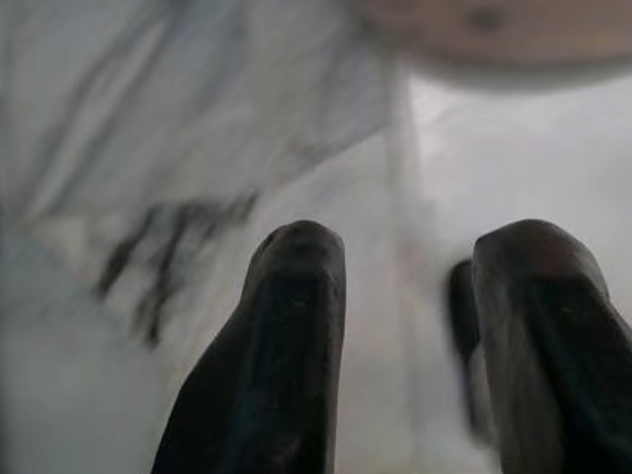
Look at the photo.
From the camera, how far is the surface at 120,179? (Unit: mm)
686 millimeters
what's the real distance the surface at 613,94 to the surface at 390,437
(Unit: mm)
427 millimeters
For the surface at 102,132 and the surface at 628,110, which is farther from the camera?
the surface at 102,132
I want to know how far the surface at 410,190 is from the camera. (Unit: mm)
624 millimeters
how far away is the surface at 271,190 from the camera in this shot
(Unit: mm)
651 millimeters
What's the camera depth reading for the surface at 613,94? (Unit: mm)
580 millimeters
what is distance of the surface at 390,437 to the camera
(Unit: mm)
643 millimeters
